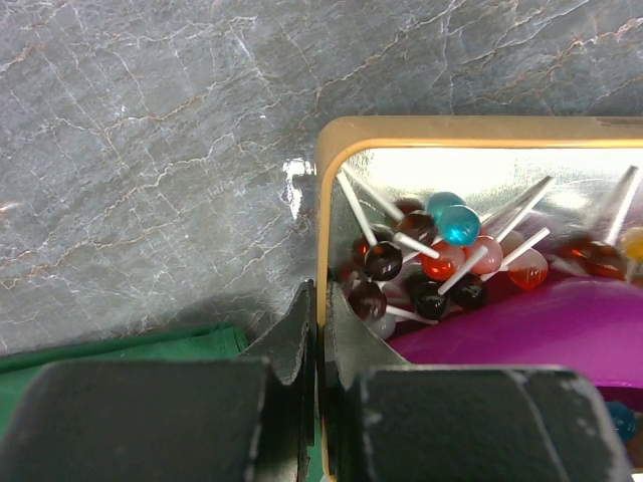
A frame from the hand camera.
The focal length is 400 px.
Where along the depth axis is point 218,254, counting from the camera?
(1) 8.8 cm
(2) 18.9 cm
2
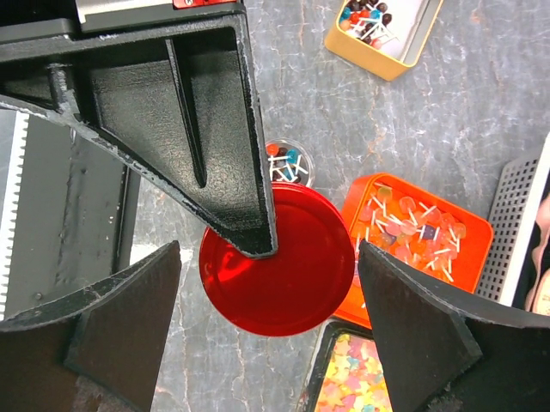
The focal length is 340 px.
Where along the depth axis is point 127,118, counting from the camera?
(1) 2.2 cm
(2) 11.8 cm
(3) 6.7 cm
(4) 3.8 cm
2
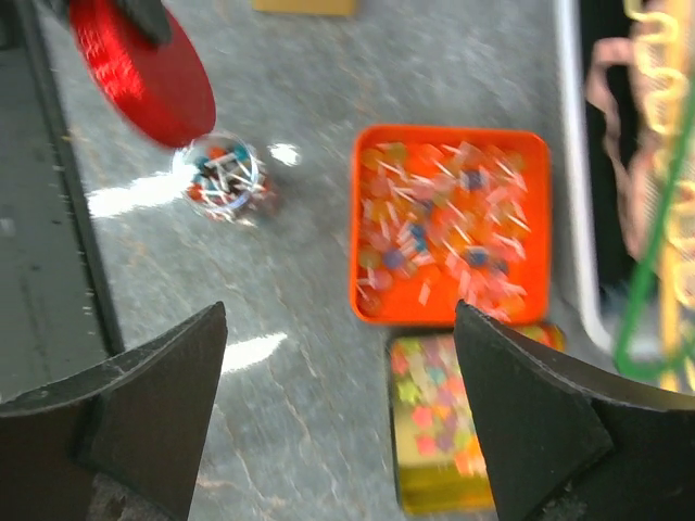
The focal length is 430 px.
Where along the depth axis is point 345,433, counting from the camera?
(1) 23.9 cm
(2) 82.4 cm
(3) 12.8 cm
(4) 44.3 cm
4
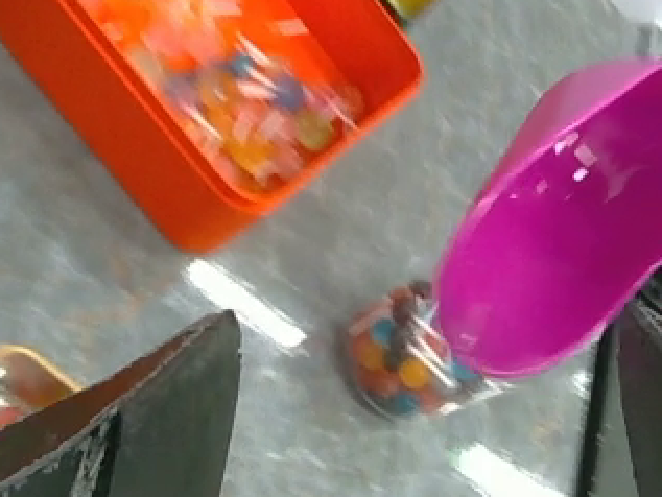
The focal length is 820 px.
Where along the depth axis is point 529,414, counting from the camera?
(1) 94.6 cm
(2) 28.5 cm
(3) 172.5 cm
(4) 51.9 cm
4
